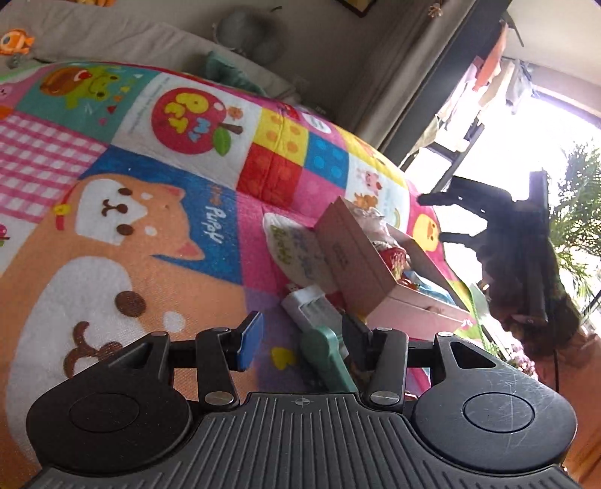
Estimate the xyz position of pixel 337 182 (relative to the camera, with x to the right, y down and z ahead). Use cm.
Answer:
(6.7, -12.3, 51.2)

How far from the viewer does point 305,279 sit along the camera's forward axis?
320mm

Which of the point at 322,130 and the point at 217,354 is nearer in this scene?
the point at 217,354

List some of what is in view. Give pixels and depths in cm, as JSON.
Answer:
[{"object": "play mat", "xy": [143, 233], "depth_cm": 21.9}, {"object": "box", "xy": [361, 260], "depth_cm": 32.7}]

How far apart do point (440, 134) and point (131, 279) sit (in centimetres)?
333.5

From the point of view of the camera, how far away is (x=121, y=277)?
173mm

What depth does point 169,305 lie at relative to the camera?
18.3 centimetres

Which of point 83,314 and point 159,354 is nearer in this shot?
point 159,354

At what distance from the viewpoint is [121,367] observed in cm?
6.9

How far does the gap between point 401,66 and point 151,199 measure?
95.2 cm

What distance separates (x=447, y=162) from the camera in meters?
2.68

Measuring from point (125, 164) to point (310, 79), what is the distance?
1.15 metres

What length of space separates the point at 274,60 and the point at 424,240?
98.2cm

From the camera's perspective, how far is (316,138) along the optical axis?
0.51 m

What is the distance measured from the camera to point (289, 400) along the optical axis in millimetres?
61

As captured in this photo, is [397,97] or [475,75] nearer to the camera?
[397,97]

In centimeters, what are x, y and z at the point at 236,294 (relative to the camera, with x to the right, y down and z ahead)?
(-5.6, 4.0, 23.5)

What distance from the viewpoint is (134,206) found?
0.784ft
